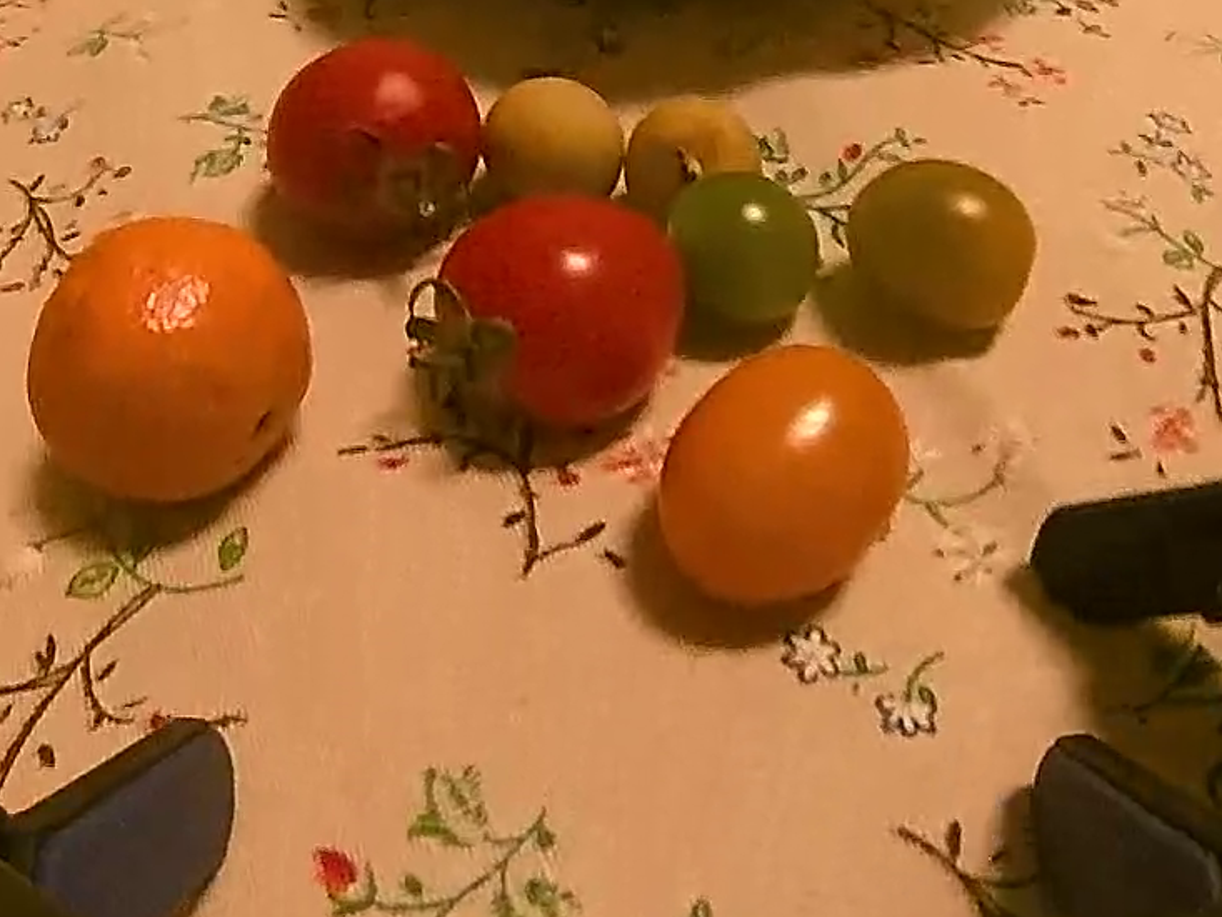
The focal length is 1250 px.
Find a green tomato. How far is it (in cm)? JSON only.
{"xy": [741, 229], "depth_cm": 19.7}
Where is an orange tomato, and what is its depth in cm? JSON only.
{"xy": [787, 469], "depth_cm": 15.8}
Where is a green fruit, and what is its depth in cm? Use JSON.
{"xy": [936, 235], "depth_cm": 19.4}
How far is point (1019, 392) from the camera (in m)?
0.198
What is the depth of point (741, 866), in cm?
14.4
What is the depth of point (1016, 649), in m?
0.166
